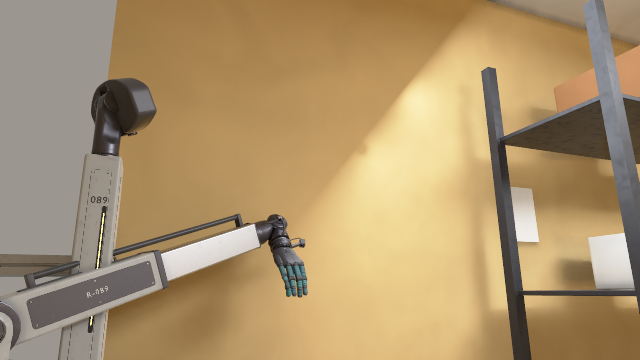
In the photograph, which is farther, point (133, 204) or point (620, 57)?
point (620, 57)

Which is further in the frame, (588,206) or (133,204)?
(588,206)

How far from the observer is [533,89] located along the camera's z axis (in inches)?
87.49

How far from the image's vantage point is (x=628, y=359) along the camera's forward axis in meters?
2.027

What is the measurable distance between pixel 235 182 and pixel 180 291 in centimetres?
40.3

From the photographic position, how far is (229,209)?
1491 millimetres

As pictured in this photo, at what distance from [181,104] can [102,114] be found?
0.480m

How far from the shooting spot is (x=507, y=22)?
2269 millimetres

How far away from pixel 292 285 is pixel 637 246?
1.019 metres

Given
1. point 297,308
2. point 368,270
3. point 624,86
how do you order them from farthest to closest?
point 624,86
point 368,270
point 297,308

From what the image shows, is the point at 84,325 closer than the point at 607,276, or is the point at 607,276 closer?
the point at 84,325

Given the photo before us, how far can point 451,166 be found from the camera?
74.88 inches

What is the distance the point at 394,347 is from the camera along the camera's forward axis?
62.99 inches

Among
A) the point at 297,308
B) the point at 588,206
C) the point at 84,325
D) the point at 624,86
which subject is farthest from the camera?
the point at 588,206

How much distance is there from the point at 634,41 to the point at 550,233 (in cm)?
151.1

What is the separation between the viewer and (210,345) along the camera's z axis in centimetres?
136.7

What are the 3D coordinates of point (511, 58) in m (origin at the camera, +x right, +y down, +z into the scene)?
(0.981, -0.622, 2.215)

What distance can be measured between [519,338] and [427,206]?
602mm

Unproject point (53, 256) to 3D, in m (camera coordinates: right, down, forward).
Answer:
(-0.633, 0.182, 1.027)

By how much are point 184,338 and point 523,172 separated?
1.649m

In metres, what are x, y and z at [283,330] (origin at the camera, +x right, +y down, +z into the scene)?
(-0.124, 0.509, 1.463)

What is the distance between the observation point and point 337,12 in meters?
1.866

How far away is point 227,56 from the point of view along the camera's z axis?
5.327 ft
